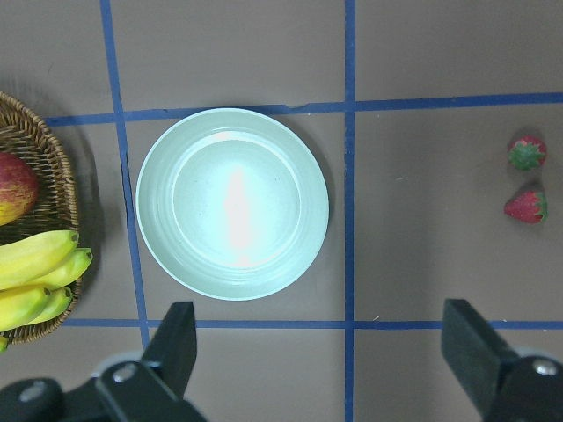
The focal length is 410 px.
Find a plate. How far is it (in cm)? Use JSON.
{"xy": [233, 203], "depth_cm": 43.3}
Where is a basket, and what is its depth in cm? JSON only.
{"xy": [51, 175], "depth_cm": 43.8}
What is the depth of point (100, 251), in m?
0.465
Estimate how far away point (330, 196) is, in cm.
42.8
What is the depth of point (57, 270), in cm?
39.2
